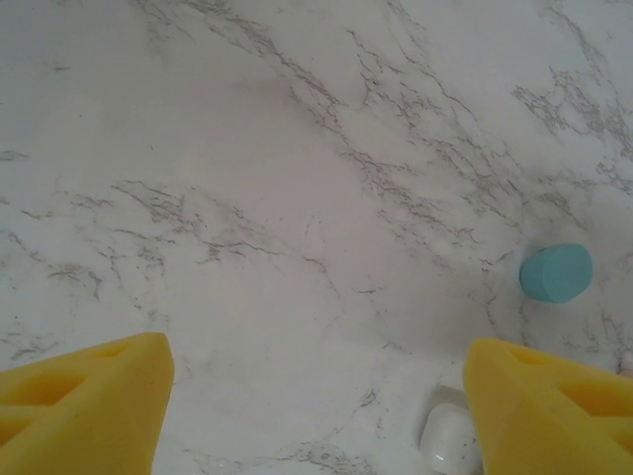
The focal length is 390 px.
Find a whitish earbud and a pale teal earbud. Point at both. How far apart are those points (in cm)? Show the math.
Whitish earbud: pixel (447, 435), depth ≈ 26.3 cm
Pale teal earbud: pixel (556, 272), depth ≈ 29.7 cm
Difference across the image ≈ 14.5 cm
Depth difference = 29.7 - 26.3 = 3.4 cm
Straight-line distance = sqrt(difference across the image^2 + depth difference^2) = sqrt(14.5^2 + 3.4^2) = 14.9 cm
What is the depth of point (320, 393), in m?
0.246
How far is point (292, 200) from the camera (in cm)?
24.7
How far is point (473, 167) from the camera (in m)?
0.304
